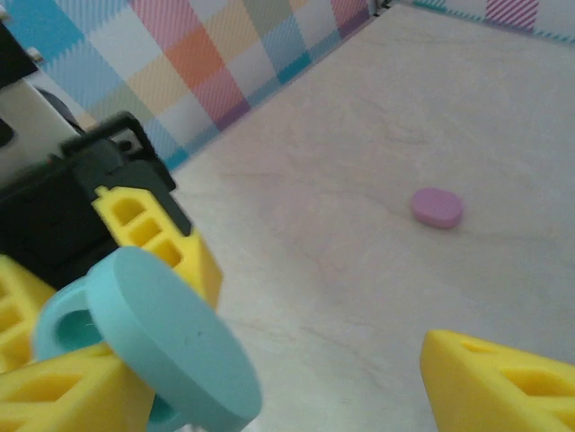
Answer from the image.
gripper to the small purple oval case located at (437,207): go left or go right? right
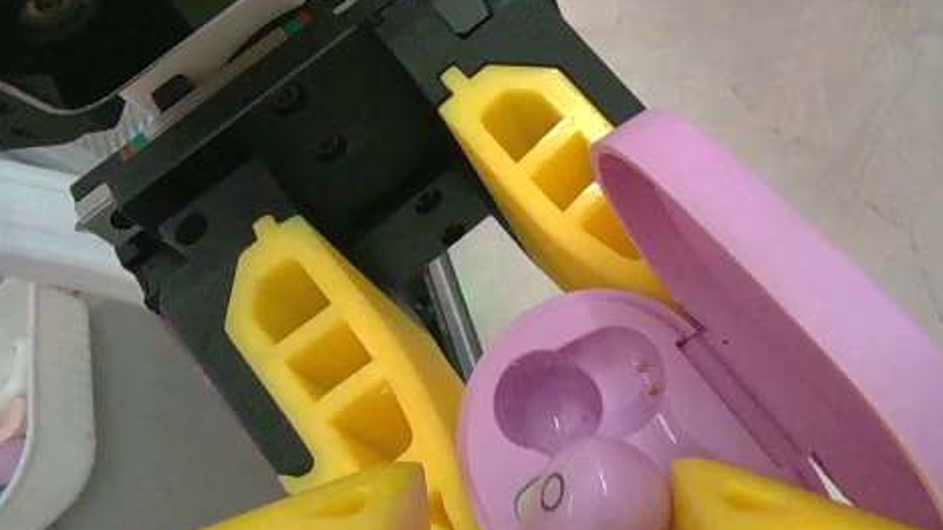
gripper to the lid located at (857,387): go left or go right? right
